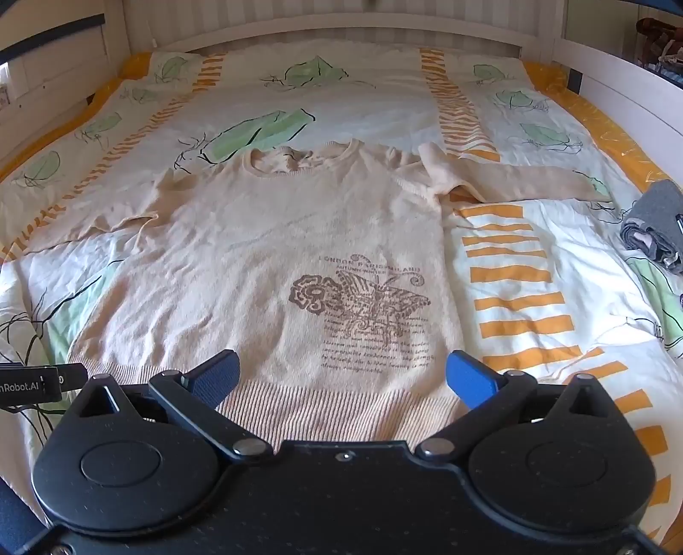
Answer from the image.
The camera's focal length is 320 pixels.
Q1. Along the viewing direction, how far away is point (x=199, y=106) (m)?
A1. 0.763m.

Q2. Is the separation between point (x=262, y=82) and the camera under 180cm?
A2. Yep.

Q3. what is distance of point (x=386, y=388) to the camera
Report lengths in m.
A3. 0.213m.

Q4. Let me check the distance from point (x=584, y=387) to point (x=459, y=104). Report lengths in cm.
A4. 80.0cm.

